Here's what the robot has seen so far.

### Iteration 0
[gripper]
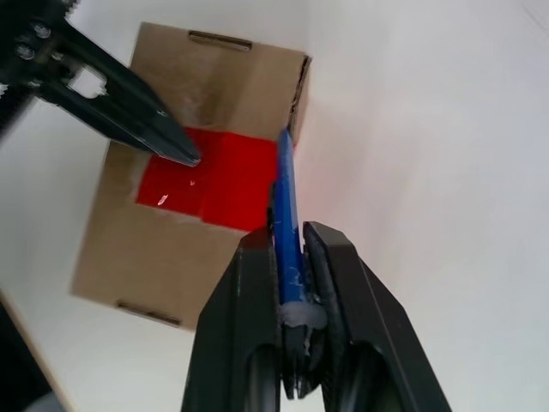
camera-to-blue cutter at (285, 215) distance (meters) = 0.09

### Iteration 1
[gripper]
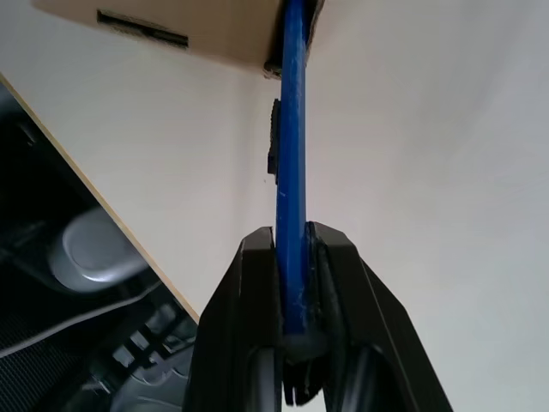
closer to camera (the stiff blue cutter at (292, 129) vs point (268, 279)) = point (268, 279)
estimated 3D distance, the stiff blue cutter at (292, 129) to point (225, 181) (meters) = 0.11
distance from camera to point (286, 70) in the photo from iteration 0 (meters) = 0.16
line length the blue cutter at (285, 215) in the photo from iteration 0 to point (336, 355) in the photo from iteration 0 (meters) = 0.04
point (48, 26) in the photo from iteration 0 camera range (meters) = 0.12
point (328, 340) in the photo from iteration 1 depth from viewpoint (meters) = 0.07
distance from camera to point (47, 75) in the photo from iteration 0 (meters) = 0.13
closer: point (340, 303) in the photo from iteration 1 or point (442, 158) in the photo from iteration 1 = point (340, 303) in the photo from iteration 1
